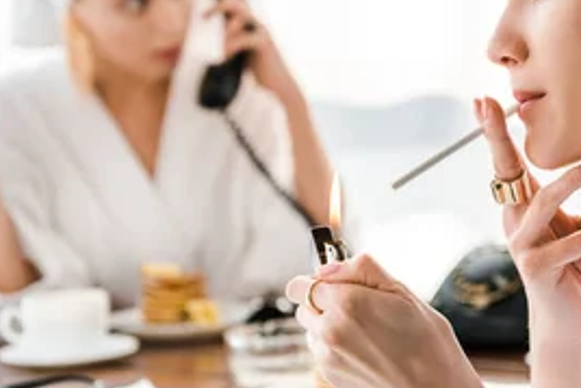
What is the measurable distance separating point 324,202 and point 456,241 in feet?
1.80

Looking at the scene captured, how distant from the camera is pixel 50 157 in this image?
267 centimetres

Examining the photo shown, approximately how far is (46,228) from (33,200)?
5 centimetres

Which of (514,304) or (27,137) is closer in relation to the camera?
(514,304)

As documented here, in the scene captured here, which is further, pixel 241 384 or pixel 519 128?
pixel 519 128

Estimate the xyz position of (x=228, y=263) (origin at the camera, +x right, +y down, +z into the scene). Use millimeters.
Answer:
(-97, 109, 2700)

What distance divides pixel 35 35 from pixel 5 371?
2.65 feet

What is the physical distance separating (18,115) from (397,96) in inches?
28.7

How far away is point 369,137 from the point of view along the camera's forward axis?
307 centimetres

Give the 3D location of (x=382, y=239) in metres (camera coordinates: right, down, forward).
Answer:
(0.17, 0.08, 3.13)

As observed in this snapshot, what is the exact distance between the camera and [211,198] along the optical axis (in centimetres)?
272

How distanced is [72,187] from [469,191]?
0.81m

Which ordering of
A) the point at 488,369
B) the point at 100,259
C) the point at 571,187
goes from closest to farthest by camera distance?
the point at 571,187 → the point at 488,369 → the point at 100,259

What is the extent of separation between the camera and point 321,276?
129 cm

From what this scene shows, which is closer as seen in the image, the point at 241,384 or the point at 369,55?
the point at 241,384

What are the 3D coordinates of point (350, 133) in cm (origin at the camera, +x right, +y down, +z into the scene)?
(11, -11, 306)

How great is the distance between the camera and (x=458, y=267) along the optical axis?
2086 millimetres

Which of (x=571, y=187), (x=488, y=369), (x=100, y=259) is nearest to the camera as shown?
(x=571, y=187)

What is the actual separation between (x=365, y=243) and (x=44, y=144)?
676 mm

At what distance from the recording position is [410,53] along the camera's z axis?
10.0ft

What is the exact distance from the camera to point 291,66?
9.93ft

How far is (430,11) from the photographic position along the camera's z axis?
305 centimetres

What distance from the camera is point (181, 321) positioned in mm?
2301
